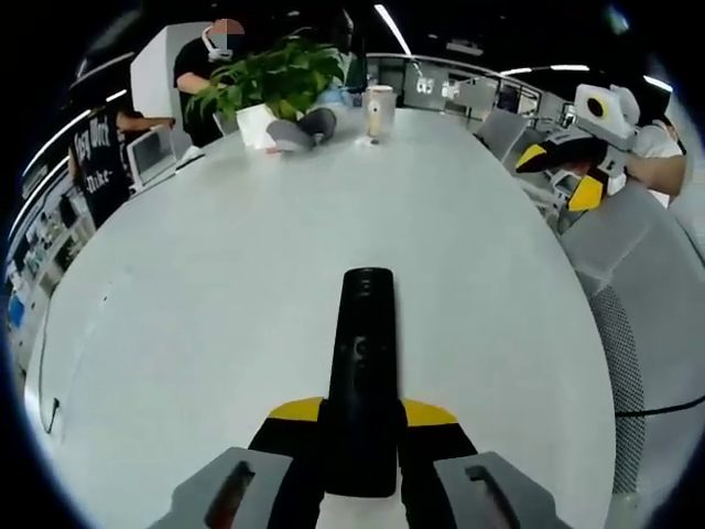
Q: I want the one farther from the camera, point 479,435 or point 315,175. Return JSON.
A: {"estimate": "point 315,175"}
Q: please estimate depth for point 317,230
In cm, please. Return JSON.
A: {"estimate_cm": 23.4}
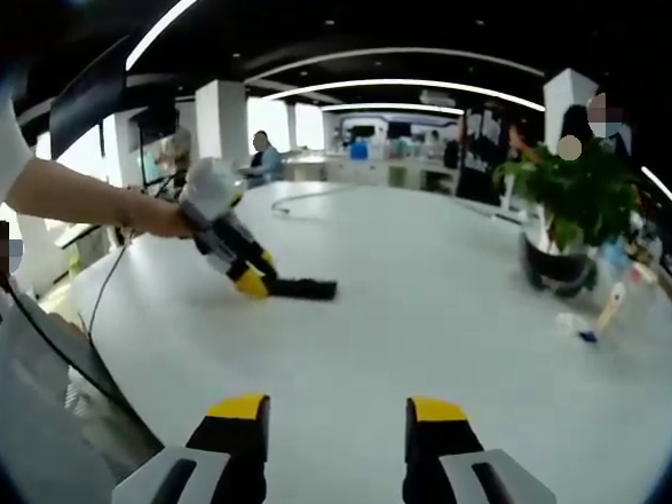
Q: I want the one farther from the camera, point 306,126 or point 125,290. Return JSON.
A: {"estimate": "point 306,126"}
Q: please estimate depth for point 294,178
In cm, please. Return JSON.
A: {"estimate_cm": 330.2}
